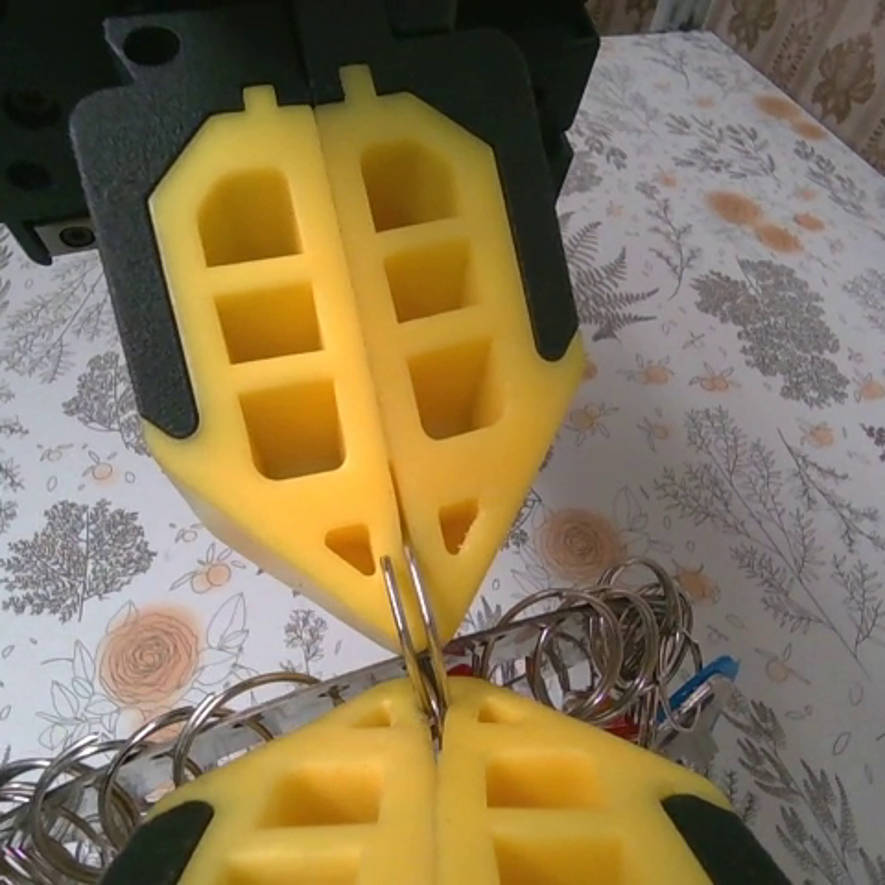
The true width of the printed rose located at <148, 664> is four centimetres.
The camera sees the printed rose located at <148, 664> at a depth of twenty-nine centimetres.
